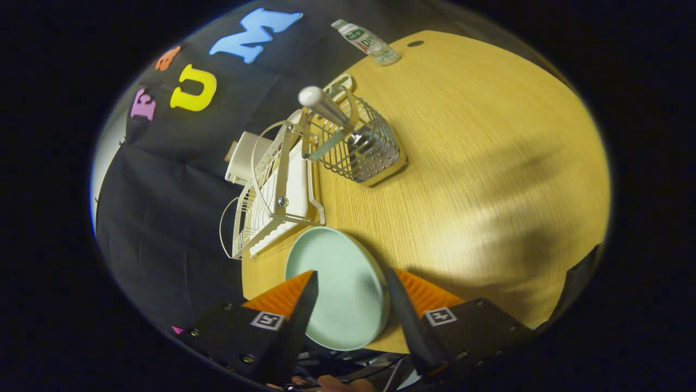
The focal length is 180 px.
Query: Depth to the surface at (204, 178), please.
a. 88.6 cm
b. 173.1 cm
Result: a. 88.6 cm
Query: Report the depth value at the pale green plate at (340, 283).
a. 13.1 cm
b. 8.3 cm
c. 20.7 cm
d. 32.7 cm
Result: c. 20.7 cm
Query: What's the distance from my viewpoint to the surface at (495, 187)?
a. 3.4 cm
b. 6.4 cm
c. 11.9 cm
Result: c. 11.9 cm
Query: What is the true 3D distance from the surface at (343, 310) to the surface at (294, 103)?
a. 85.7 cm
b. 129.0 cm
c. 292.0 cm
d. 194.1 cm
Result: a. 85.7 cm
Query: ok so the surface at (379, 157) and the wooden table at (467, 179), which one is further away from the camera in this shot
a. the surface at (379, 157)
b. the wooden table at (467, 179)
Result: a. the surface at (379, 157)
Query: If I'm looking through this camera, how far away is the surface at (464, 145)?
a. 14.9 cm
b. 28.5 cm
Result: a. 14.9 cm
